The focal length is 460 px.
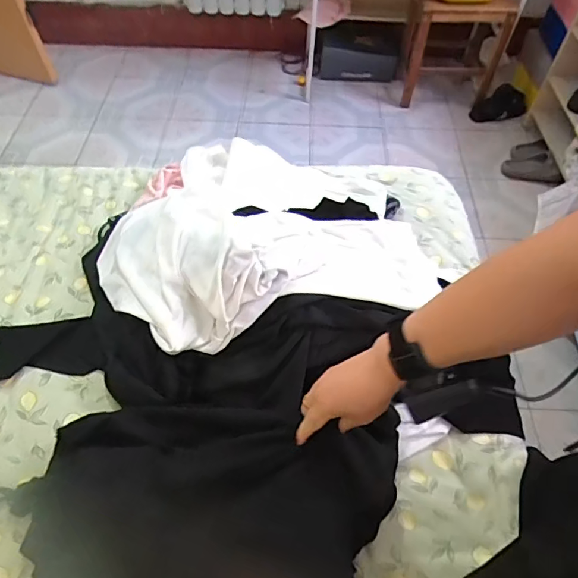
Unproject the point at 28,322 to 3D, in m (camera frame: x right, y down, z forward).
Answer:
(-0.407, 0.053, 0.715)

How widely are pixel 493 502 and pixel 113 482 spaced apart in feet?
1.565

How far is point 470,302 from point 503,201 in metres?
1.406

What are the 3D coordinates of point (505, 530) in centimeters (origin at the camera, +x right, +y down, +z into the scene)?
(26.5, 29.5, 55.9)

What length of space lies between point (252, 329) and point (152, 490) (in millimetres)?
238

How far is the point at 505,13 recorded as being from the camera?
1.659 meters

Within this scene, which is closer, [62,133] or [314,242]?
[314,242]

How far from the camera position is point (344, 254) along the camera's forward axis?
2.414 ft

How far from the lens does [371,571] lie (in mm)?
538

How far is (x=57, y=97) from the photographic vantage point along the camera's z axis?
1909mm

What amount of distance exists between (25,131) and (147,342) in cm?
163.5

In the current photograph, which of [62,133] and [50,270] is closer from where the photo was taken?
[50,270]

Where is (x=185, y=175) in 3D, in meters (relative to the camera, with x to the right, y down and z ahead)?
(-0.199, -0.217, 0.877)

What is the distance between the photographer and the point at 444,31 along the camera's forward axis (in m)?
1.770

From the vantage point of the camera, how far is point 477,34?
1.837 metres

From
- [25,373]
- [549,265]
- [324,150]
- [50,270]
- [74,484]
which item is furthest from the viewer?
[324,150]

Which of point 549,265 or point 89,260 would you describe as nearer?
point 549,265

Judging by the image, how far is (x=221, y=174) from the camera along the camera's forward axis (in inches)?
34.82

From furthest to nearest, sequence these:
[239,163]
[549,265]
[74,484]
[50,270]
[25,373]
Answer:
[239,163] > [50,270] > [25,373] > [74,484] > [549,265]

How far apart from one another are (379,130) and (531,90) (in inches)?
27.34

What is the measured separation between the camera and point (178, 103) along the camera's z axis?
6.324ft

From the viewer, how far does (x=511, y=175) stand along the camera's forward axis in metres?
1.720

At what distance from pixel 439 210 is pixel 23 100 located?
72.72 inches
